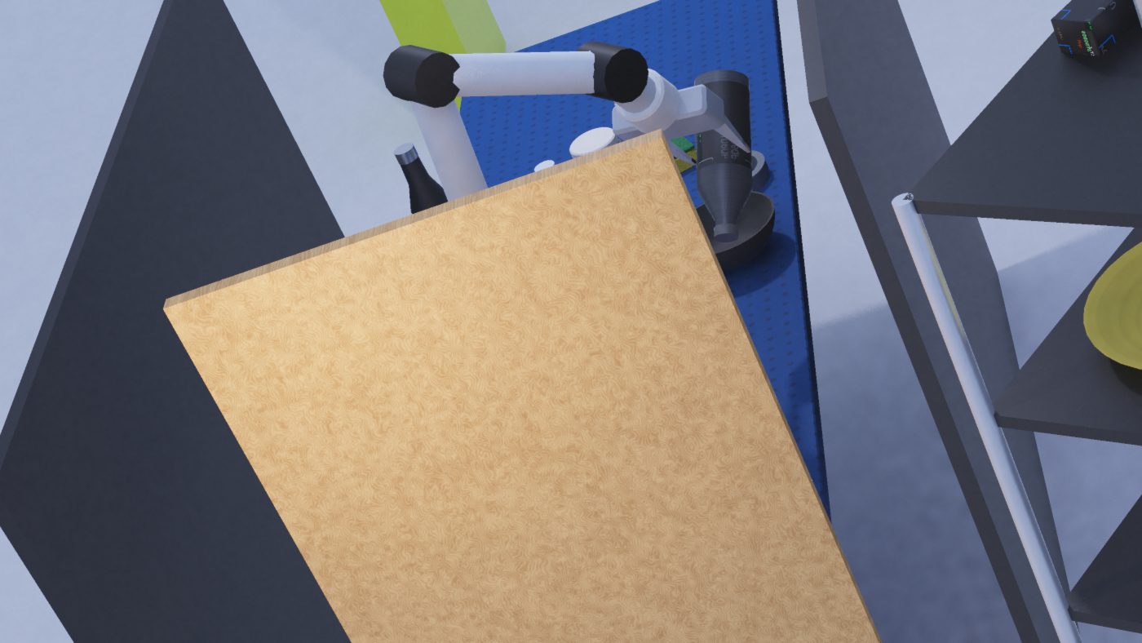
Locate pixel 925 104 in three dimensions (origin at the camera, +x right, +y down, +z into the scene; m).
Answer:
(0.561, -0.343, 4.088)

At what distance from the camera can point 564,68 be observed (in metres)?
2.935

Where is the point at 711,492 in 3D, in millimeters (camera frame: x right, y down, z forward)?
(154, 187, 2822)

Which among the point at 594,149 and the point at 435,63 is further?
the point at 594,149

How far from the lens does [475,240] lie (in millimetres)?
2661

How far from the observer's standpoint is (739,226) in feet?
11.477

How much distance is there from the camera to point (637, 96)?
9.706ft

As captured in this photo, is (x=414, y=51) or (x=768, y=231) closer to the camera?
(x=414, y=51)

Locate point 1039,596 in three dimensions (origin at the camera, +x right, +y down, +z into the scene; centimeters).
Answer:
(58.2, 34.1, 320.7)

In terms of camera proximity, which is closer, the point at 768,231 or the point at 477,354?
the point at 477,354

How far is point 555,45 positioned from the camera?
13.994 ft

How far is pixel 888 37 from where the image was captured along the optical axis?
12.370 ft

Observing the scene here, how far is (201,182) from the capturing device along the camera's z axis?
12.813 feet

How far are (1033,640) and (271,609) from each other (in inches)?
44.95

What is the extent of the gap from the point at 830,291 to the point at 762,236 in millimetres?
1311

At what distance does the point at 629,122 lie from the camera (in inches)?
119.68

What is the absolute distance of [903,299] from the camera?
9.080 feet

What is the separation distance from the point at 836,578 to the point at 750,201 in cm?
75.6

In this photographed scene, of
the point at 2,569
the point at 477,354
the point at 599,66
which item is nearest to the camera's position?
the point at 477,354

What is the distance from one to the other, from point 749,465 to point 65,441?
34.70 inches

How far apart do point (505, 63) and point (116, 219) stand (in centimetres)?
83.3

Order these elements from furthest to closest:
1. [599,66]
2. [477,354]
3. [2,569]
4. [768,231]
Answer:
[2,569] → [768,231] → [599,66] → [477,354]

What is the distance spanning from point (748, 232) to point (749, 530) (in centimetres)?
73.2
